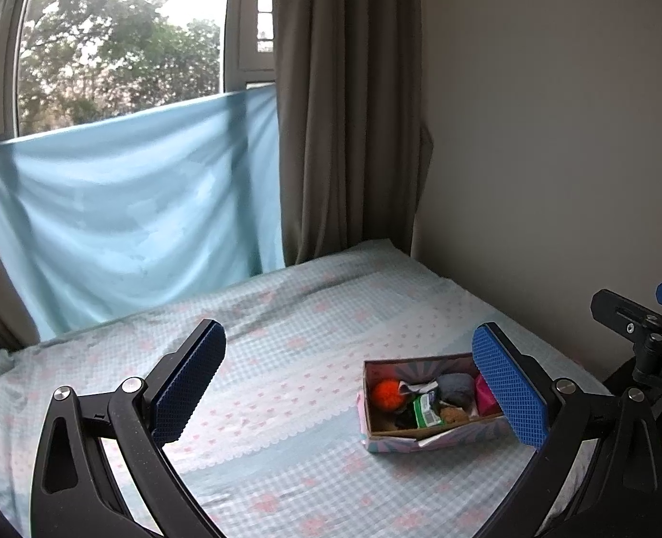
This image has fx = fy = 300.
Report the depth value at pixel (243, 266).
120.5 centimetres.

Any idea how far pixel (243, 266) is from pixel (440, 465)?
102.5 centimetres.

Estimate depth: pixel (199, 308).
86.2 centimetres.

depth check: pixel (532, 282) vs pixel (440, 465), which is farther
Pixel (532, 282).

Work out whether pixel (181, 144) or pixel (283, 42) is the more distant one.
Pixel (181, 144).

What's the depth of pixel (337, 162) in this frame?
99.9 centimetres.

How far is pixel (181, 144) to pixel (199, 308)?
56.4 centimetres.

